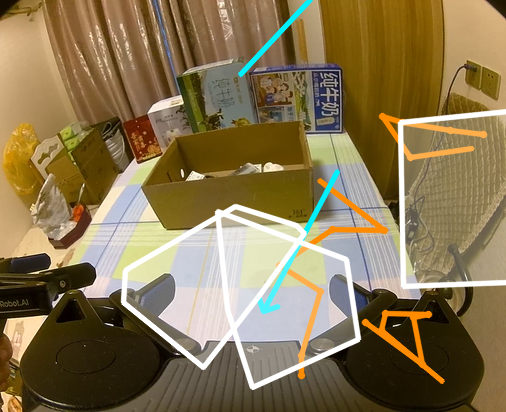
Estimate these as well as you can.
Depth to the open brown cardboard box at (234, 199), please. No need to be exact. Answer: 0.45 metres.
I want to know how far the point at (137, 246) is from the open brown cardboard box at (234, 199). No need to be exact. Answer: 0.27 metres.
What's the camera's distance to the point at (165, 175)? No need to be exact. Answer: 0.53 metres.
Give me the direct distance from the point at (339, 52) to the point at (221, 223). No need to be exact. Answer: 0.67 metres.
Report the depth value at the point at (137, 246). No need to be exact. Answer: 0.51 metres.
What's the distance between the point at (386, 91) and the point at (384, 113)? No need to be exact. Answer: 0.09 metres.
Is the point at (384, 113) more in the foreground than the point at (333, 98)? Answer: No.
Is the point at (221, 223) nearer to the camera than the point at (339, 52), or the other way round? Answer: The point at (221, 223).
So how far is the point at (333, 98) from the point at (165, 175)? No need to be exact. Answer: 0.54 metres.
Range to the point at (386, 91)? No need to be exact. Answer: 0.68 metres.
